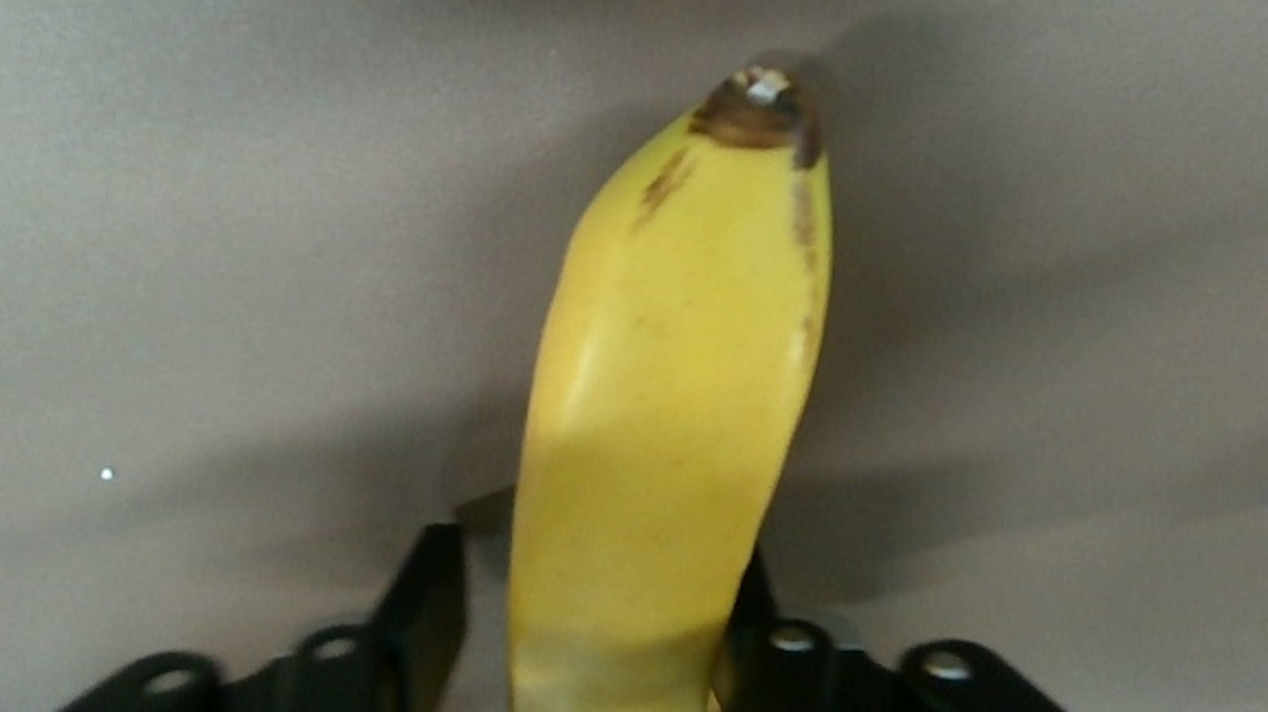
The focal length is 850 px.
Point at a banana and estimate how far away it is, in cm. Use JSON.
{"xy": [686, 315], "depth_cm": 10.0}
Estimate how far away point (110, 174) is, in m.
0.127
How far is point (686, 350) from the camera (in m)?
0.101
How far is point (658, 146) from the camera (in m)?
0.105
